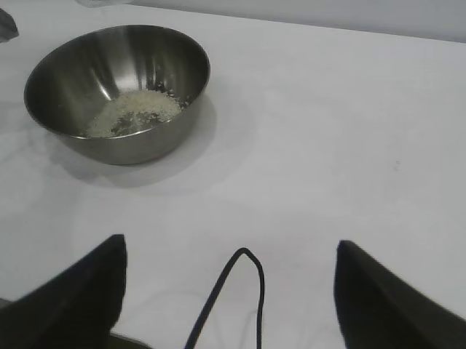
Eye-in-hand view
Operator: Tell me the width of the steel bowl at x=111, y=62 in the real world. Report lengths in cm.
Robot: 20.1 cm
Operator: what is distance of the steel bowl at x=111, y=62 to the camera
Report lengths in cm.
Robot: 51.8 cm
